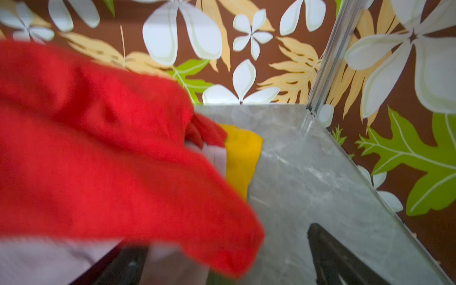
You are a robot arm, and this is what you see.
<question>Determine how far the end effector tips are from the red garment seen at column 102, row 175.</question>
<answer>2.7 inches</answer>
